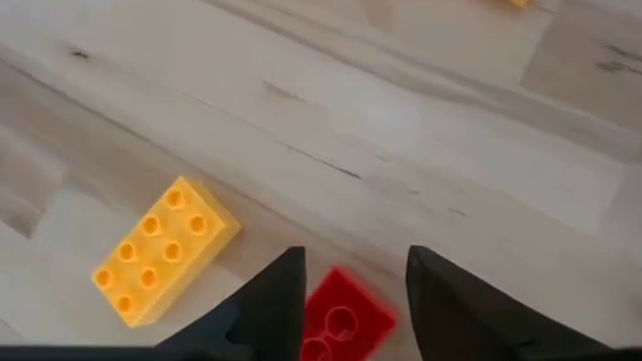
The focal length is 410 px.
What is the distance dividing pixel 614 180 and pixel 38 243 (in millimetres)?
292

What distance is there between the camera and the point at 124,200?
8.71 inches

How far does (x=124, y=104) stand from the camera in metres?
0.23

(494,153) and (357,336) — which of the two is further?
(494,153)

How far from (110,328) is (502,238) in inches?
7.85

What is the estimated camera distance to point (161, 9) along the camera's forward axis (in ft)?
0.77

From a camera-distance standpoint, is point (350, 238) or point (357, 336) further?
point (350, 238)

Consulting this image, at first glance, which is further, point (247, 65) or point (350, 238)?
point (247, 65)

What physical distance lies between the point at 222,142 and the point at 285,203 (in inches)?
1.87

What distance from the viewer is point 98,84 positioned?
0.24 metres

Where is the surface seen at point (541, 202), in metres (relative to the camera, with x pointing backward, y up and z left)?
(-0.169, -0.009, -0.091)

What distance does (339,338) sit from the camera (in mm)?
154

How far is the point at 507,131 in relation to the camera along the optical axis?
17.7 cm

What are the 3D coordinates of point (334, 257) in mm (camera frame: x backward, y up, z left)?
(-188, -36, -6)

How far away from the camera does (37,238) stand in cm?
23.2

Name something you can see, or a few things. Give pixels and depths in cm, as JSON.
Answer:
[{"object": "red block", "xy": [333, 336], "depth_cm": 15.5}]

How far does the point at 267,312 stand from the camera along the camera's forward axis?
68 mm

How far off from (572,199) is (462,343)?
0.12 meters
